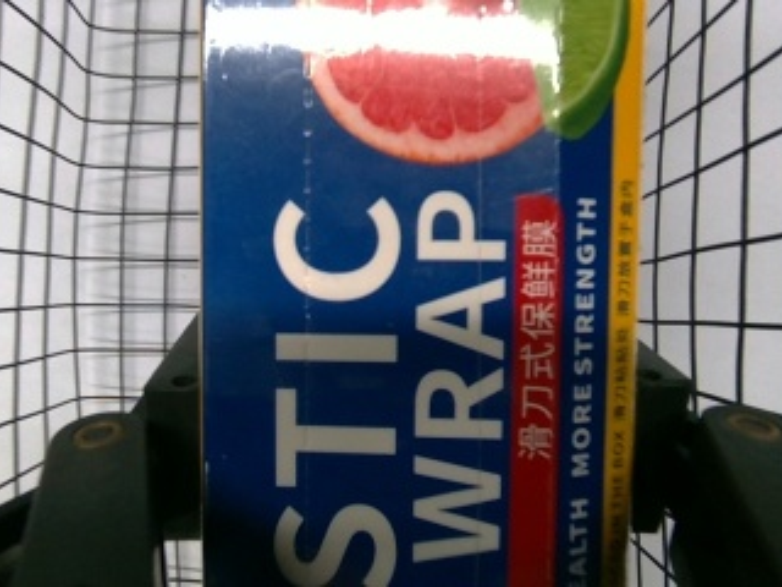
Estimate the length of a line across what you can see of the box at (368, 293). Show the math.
Real span ≈ 4.7 cm
Opposite edges: (201, 293), (636, 293)
Apparent span = 636 - 201 = 435 px
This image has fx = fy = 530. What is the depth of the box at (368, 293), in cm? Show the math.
Depth = focal length * real span / apparent span = 530 * 4.7 / 435 = 5.7 cm
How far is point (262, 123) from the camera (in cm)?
5.5
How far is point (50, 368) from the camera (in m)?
0.159
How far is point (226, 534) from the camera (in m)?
0.061
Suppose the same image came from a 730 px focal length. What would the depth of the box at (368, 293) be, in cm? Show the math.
Depth = focal length * real span / apparent span = 730 * 4.7 / 435 = 7.9 cm
